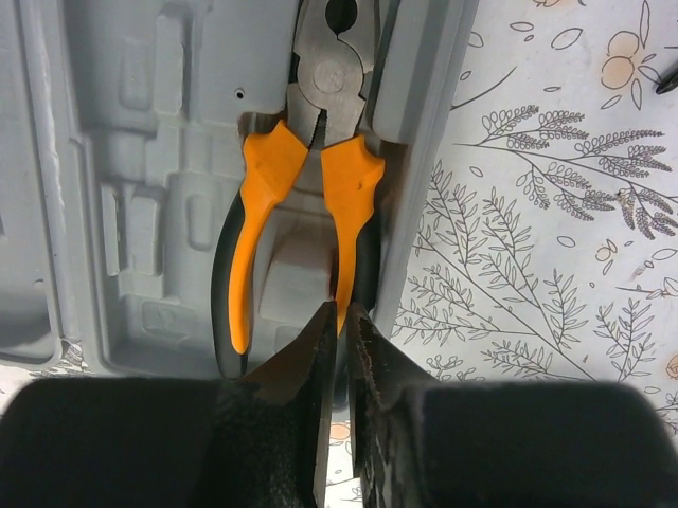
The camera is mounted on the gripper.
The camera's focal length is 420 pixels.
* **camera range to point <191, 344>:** 180 millimetres.
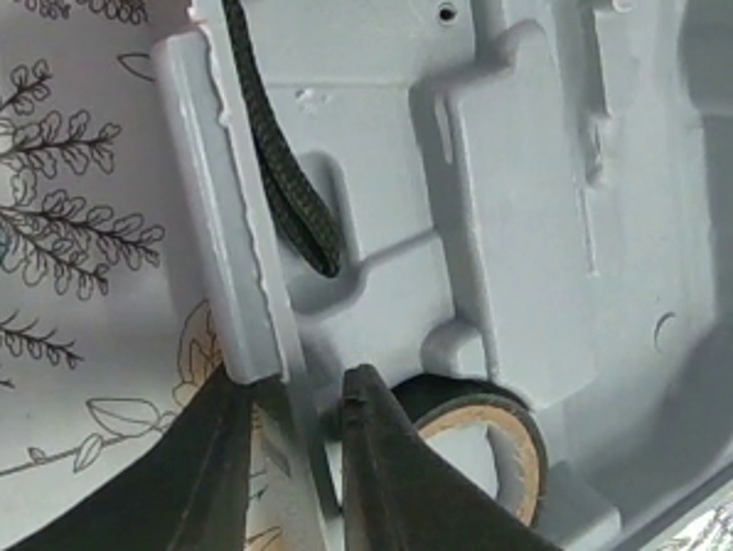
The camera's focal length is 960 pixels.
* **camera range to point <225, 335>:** 130 millimetres.
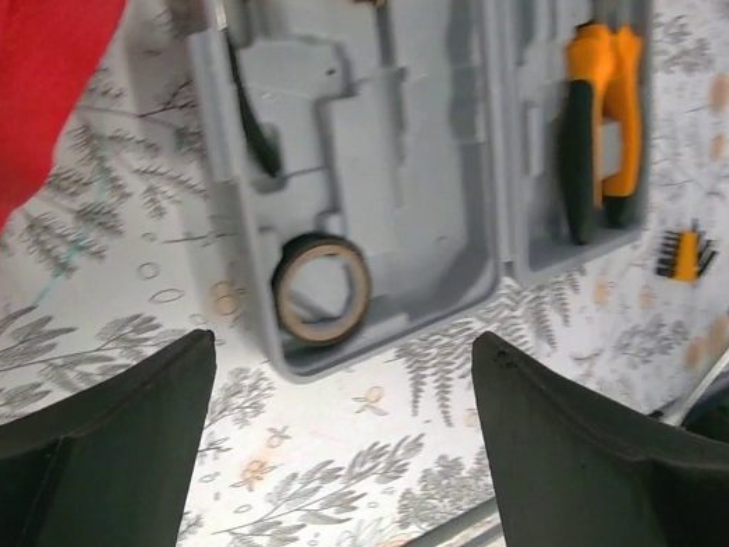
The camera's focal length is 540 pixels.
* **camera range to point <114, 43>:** 168 millimetres.
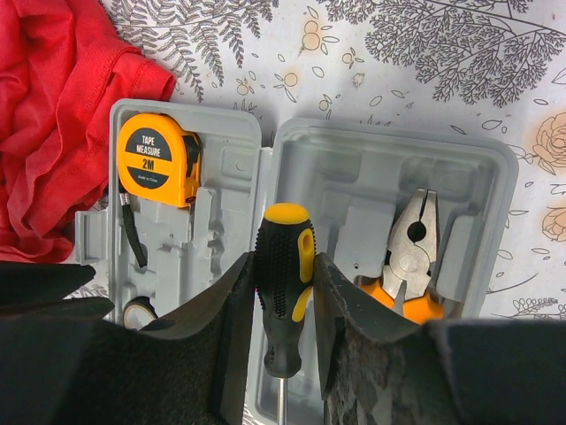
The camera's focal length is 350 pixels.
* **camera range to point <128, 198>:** 260 millimetres.
